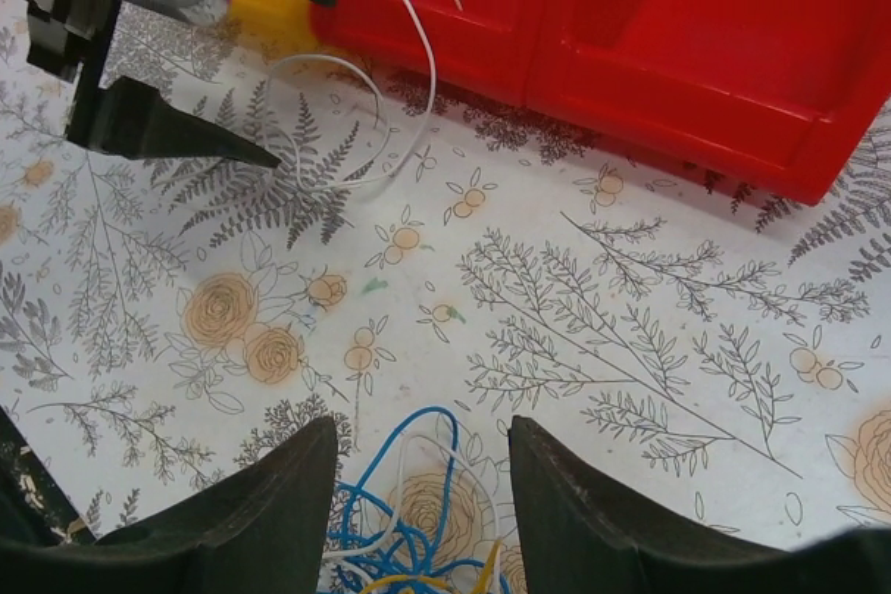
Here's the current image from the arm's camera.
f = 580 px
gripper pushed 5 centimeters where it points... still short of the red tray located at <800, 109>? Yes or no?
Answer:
yes
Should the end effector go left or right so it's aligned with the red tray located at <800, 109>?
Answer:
right
